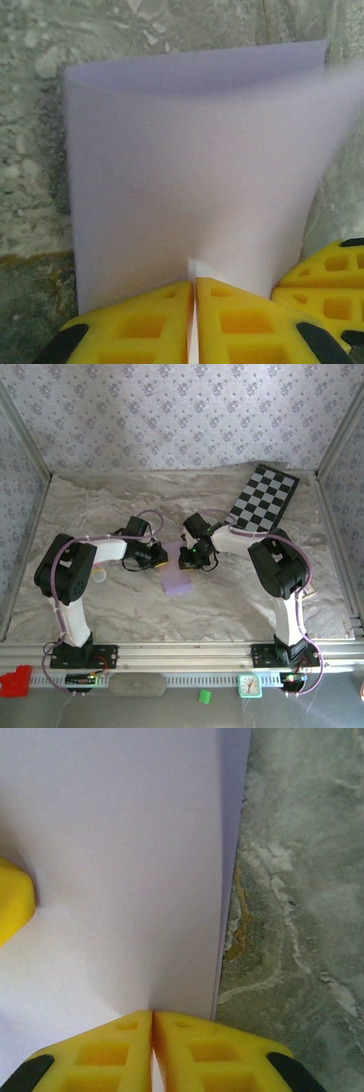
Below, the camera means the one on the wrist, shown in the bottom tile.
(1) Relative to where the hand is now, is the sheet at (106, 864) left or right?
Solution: Left, judging by the image.
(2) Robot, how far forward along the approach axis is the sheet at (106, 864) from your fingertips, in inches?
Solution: 0.3 inches or so.
